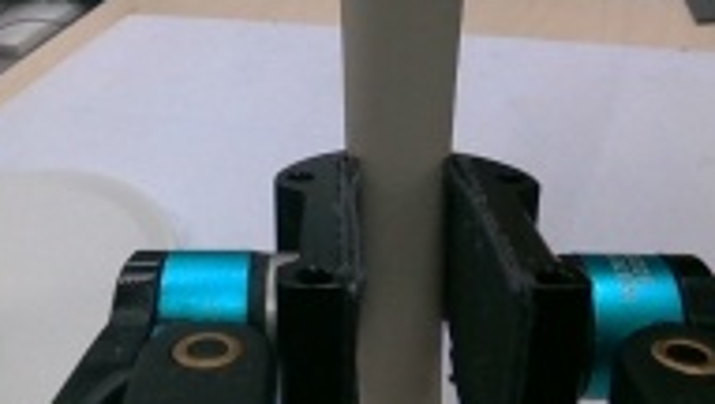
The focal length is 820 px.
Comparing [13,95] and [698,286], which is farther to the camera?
[13,95]

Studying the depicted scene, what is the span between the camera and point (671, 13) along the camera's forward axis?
494 millimetres

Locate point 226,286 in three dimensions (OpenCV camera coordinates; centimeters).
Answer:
(-1.3, 0.8, 8.1)

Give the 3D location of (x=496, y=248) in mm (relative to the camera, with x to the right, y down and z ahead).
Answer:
(13, 5, 80)

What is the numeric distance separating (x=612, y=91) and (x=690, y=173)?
76 millimetres

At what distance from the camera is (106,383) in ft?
0.233

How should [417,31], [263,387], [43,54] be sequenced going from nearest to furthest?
1. [263,387]
2. [417,31]
3. [43,54]

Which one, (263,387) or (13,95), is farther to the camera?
(13,95)

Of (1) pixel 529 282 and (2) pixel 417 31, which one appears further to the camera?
(2) pixel 417 31

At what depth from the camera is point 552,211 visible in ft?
1.144

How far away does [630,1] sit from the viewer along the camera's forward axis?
0.515 m

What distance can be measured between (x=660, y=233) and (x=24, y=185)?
296 millimetres

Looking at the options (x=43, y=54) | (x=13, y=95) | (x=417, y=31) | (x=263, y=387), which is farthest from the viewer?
(x=43, y=54)

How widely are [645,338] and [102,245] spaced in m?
0.312

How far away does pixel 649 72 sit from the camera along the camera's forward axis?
0.426 meters

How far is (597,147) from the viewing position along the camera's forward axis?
0.379m

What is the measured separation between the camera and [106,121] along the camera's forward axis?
1.525 ft

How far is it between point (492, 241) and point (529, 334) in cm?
1.2

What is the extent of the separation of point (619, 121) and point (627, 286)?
337mm

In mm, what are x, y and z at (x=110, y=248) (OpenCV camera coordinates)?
(-108, 20, 350)

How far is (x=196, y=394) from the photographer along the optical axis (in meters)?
0.064

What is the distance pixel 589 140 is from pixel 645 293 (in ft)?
1.057

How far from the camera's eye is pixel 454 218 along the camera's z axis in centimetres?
9.7
